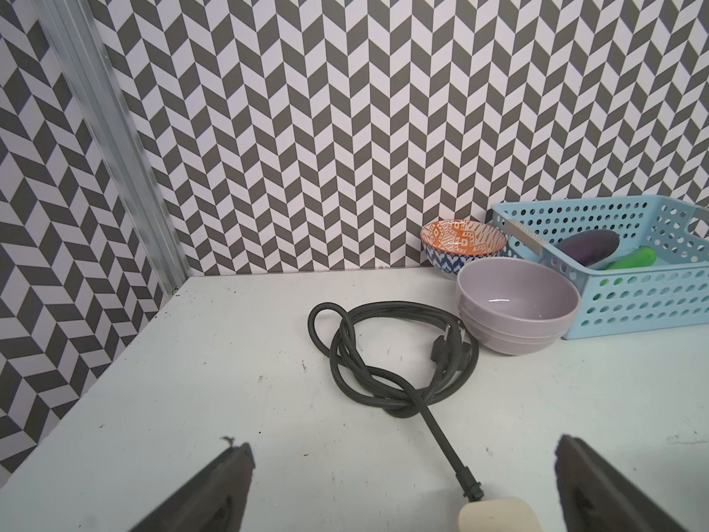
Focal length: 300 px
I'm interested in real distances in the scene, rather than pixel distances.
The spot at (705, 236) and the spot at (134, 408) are 33.4 inches apart.
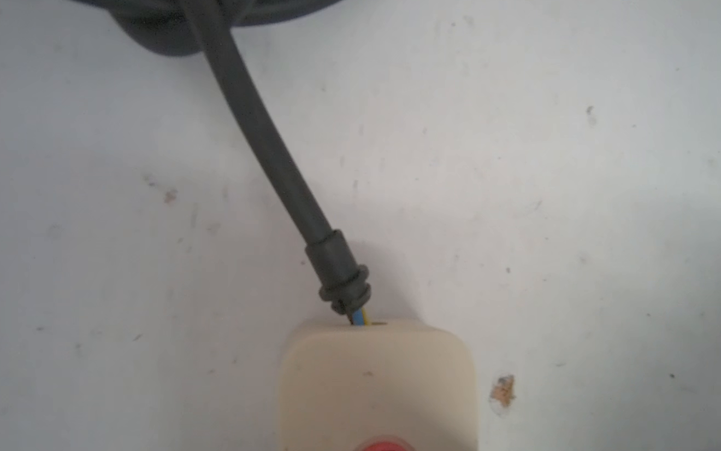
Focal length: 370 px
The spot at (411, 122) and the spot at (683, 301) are 4.6 inches apart.
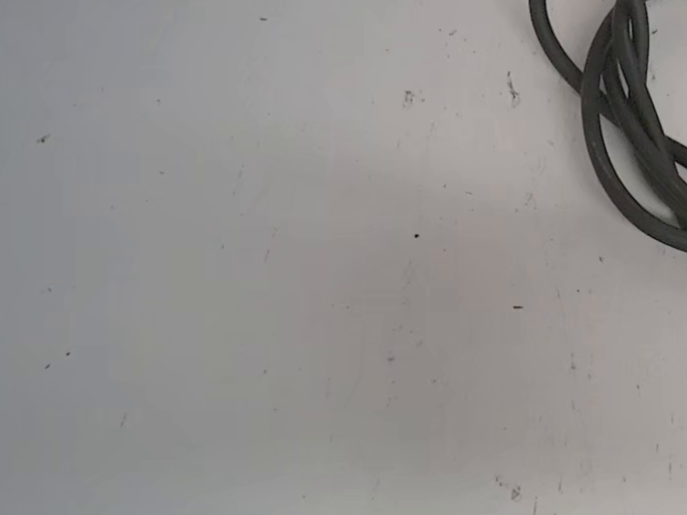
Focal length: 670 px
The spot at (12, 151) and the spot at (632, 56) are 9.4 inches apart.
